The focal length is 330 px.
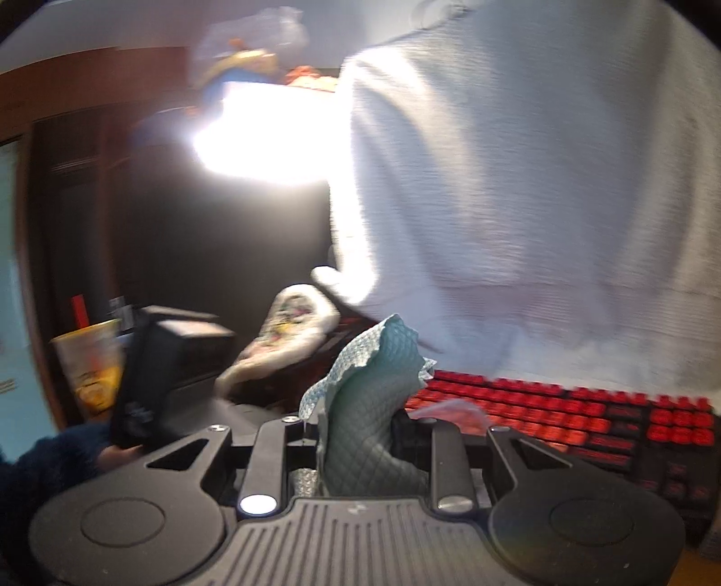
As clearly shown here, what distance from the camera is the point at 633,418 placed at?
0.584 ft

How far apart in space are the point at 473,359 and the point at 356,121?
0.322 m

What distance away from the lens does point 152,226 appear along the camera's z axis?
1.286 ft

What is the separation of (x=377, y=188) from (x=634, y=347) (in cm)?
32.9

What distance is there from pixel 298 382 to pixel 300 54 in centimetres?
63.3

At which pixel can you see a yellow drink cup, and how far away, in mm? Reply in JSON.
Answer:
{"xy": [90, 370], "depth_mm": 277}

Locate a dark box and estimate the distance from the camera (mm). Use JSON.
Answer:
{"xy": [153, 374], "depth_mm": 151}

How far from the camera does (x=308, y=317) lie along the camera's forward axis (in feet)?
1.280

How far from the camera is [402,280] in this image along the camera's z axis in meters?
0.385

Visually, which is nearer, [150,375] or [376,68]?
[150,375]

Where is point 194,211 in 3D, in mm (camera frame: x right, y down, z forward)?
(-235, -169, 423)

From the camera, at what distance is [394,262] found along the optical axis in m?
0.379

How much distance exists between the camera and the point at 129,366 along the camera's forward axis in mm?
147

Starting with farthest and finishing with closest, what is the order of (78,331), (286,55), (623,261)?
(286,55)
(78,331)
(623,261)

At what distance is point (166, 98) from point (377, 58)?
37.8cm

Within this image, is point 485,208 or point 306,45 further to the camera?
point 306,45

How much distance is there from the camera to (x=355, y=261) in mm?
413

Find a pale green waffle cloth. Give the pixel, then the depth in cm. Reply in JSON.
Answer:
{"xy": [374, 388], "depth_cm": 10.5}

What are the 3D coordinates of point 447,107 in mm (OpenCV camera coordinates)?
(89, -220, 272)

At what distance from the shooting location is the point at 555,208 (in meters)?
0.251
